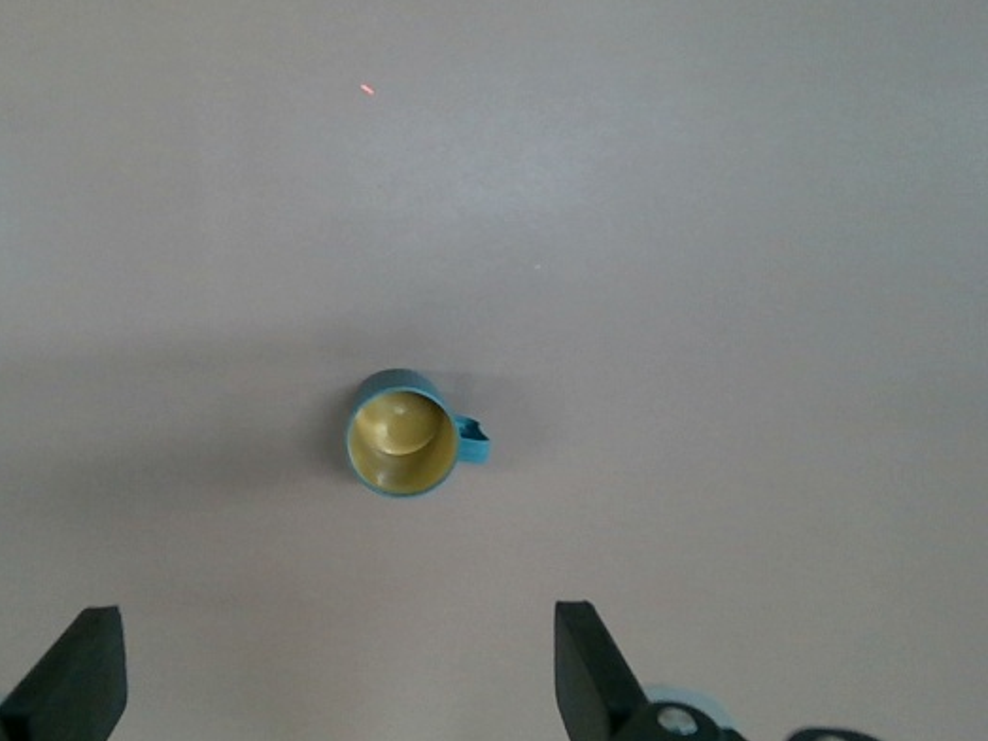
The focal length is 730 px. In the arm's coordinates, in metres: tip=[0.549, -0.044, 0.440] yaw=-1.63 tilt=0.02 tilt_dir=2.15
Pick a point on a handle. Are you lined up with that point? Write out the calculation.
Handle: pixel (473, 443)
Spot straight below the gripper: (380, 352)
Offset right in the image ≈ 0.067 m
Offset up in the image ≈ -0.057 m
Image right, in the arm's axes = (cos(yaw), sin(yaw)) = (cos(-1.63), sin(-1.63)) = (-0.059, -0.998)
Image up, in the arm's axes = (-sin(yaw), cos(yaw)) = (0.998, -0.059)
Move = offset right × image right + offset up × image up = 0.067 × (-0.059, -0.998) + (-0.057) × (0.998, -0.059) = (-0.061, -0.064) m
New position = tip + move = (0.549, -0.044) + (-0.061, -0.064) = (0.488, -0.108) m
Length of the move = √((-0.061)² + (-0.064)²) = 0.088 m
Lined up (within 0.02 m)? 0.088 ≥ 0.02, so no
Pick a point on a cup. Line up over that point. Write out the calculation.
Cup: pixel (407, 441)
Spot straight below the gripper: (380, 352)
Offset right in the image ≈ 0.020 m
Offset up in the image ≈ -0.075 m
Image right, in the arm's axes = (cos(yaw), sin(yaw)) = (cos(-1.63), sin(-1.63)) = (-0.059, -0.998)
Image up, in the arm's axes = (-sin(yaw), cos(yaw)) = (0.998, -0.059)
Move = offset right × image right + offset up × image up = 0.020 × (-0.059, -0.998) + (-0.075) × (0.998, -0.059) = (-0.076, -0.016) m
New position = tip + move = (0.549, -0.044) + (-0.076, -0.016) = (0.473, -0.060) m
Length of the move = √((-0.076)² + (-0.016)²) = 0.078 m
Lined up before the move (within 0.02 m)? 0.078 ≥ 0.02, so no
